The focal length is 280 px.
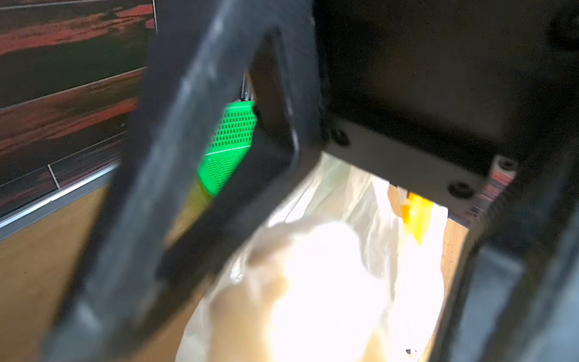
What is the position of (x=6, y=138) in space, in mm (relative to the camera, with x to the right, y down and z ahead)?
(-379, -51, 452)

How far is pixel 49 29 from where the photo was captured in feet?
1.421

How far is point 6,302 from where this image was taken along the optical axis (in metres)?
0.409

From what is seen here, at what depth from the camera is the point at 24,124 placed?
1.510ft

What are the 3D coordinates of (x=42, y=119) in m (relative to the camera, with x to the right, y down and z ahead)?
(-0.354, -0.080, 0.478)

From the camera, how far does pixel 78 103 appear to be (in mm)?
509

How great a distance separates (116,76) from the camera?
54.0 cm

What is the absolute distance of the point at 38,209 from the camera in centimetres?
51.2

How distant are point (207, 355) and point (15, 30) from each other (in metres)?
0.470

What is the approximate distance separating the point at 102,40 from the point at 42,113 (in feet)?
0.434

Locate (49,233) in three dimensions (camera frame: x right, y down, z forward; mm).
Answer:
(-362, 78, 485)

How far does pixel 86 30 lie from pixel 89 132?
0.156m

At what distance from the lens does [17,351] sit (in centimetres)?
37.2

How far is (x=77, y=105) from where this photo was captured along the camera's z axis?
51.0 cm

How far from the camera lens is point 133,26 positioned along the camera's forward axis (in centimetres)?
52.6
